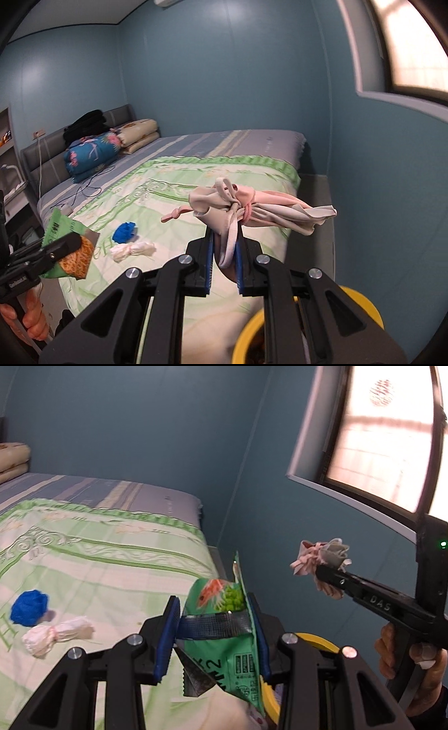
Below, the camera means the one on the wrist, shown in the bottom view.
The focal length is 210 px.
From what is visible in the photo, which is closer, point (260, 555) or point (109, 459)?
point (260, 555)

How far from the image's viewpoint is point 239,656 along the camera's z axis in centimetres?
8.6

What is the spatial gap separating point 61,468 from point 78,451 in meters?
0.248

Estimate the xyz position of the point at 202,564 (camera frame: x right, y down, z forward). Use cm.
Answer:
(-6.9, 5.4, 65.1)

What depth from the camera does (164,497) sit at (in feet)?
4.432

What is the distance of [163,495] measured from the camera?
139.6 centimetres

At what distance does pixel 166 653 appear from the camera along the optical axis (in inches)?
2.90

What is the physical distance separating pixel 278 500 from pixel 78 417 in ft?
5.892

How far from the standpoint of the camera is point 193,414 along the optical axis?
141.2 cm

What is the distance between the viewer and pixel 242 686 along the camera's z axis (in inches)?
3.15

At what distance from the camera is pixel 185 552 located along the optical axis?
0.659 meters

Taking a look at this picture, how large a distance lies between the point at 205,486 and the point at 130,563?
4.331 feet

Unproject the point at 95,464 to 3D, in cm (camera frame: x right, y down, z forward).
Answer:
(-110.3, -73.1, 142.6)

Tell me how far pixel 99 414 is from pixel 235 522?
1.527 meters

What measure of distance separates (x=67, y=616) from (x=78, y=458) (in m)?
1.700

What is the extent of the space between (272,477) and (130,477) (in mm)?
1170

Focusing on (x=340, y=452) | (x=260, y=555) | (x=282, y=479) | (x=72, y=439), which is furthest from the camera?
(x=72, y=439)

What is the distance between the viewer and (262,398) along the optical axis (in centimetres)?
141.5

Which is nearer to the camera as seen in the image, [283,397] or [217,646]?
[217,646]

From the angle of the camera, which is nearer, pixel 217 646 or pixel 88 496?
pixel 217 646

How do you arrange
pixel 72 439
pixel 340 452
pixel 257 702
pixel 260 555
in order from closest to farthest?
pixel 257 702 → pixel 340 452 → pixel 260 555 → pixel 72 439

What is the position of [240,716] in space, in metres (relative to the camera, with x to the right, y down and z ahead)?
(0.033, 0.288, 0.263)

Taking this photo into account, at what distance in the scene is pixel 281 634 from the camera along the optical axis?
82 mm
